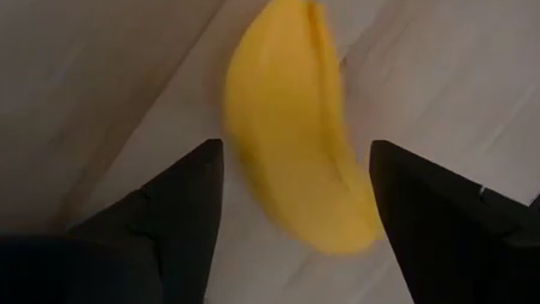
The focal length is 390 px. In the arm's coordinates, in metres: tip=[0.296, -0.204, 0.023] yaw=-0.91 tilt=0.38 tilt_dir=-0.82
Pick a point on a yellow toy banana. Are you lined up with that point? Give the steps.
Yellow toy banana: at (294, 145)
Spot straight below the gripper: (296, 161)
Error right in the image ≈ -0.001 m
Error up in the image ≈ 0.005 m
Image right, in the arm's axes = (cos(yaw), sin(yaw)) = (cos(-0.91), sin(-0.91)) = (0.614, -0.790)
Image up, in the arm's axes = (-sin(yaw), cos(yaw)) = (0.790, 0.614)
Move = error right * image right + error up * image up = -0.001 * (0.614, -0.790) + 0.005 * (0.790, 0.614) = (0.003, 0.004) m
Goal = tip + move = (0.296, -0.204) + (0.003, 0.004) = (0.299, -0.200) m
Length of the move = sqrt(0.003^2 + 0.004^2) = 0.005 m
Lined up (within 0.02 m)? 0.005 < 0.02, so yes
